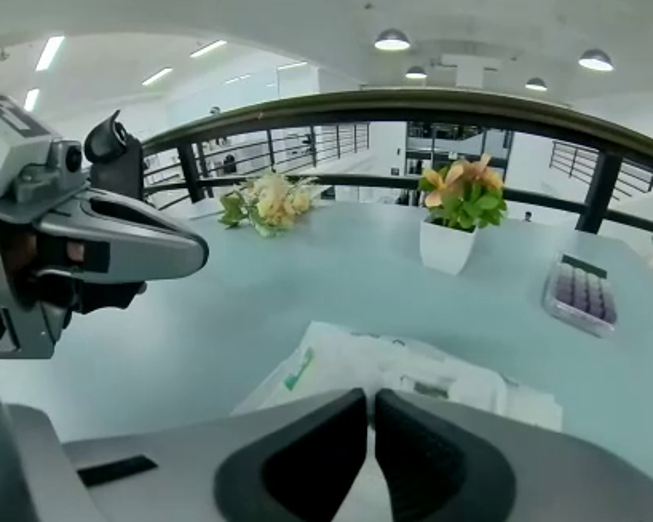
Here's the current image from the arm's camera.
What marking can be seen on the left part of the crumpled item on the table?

It has a small green marking.

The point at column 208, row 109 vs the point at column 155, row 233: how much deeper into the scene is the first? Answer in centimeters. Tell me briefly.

The point at column 208, row 109 sits 484.8 cm further back.

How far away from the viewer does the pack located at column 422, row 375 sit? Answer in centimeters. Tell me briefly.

About 12.4 cm.

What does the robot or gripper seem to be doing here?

Probably handling the white plastic bag

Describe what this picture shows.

A gripper reaches over a pale table holding a crumpled white plastic bag, flowers, a potted plant and a small clear pack, with another gripper device on the left and a railing behind.

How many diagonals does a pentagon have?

Five

